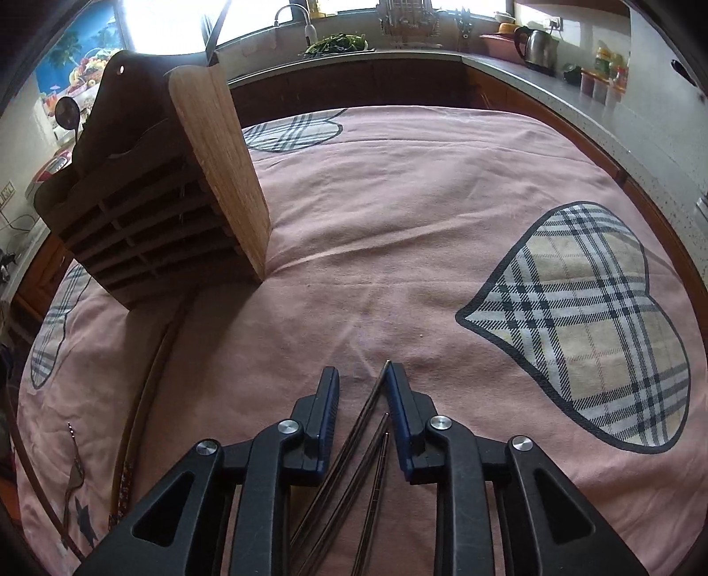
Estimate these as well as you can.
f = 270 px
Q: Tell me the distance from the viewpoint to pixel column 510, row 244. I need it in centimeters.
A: 15.9 cm
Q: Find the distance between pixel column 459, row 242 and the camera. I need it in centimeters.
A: 16.4 cm
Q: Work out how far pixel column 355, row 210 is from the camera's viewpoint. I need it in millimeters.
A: 191 mm
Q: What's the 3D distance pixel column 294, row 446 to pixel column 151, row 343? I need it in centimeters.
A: 14.4 cm
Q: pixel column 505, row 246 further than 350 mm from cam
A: no
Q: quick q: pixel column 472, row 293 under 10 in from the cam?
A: yes
